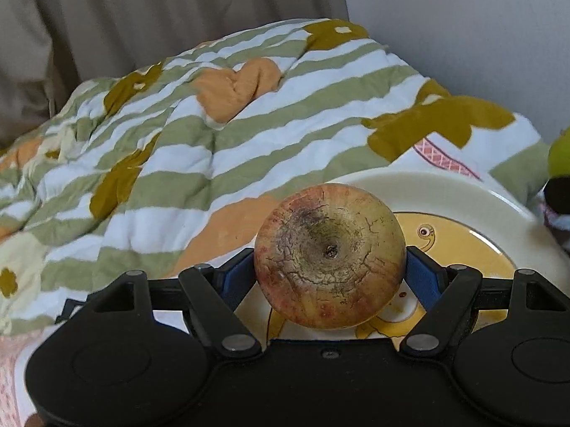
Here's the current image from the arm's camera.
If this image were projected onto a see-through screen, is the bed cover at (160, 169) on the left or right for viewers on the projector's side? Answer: left
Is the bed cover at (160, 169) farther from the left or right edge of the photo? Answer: right
